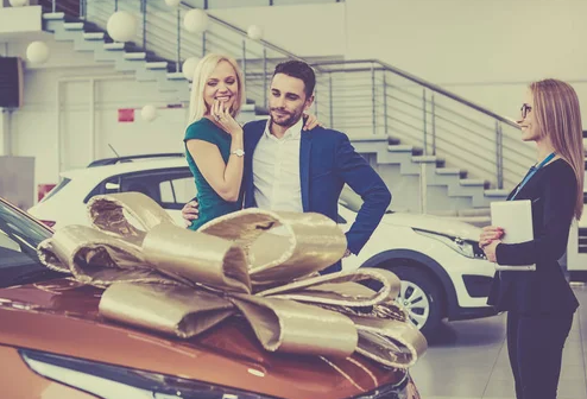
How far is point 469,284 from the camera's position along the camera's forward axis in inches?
229

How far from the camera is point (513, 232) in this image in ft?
8.67

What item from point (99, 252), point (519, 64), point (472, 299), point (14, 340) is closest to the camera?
point (14, 340)

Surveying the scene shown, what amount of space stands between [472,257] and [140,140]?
8.85 meters

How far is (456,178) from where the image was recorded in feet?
36.5

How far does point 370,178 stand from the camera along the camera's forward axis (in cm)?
259

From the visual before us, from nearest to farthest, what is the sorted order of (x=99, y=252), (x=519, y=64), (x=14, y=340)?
(x=14, y=340) → (x=99, y=252) → (x=519, y=64)

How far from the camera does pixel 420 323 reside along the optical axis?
5912mm

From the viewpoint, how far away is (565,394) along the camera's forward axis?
15.0 ft

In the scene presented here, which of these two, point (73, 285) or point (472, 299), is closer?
point (73, 285)

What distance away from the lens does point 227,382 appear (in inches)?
51.8

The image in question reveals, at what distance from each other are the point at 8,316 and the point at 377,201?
1.40m

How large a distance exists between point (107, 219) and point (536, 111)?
4.94ft

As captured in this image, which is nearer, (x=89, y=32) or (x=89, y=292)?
(x=89, y=292)

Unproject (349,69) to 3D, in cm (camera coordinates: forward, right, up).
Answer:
(1160, 77, 177)

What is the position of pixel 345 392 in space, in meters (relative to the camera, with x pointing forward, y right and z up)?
(1.42, 0.09, -0.32)

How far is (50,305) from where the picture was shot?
150 cm

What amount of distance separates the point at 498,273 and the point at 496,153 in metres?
9.30

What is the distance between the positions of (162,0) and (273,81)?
11458 millimetres

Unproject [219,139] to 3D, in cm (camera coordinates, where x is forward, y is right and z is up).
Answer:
(247, -21, 17)

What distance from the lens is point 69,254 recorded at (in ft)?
5.11

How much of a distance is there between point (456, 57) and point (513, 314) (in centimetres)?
995
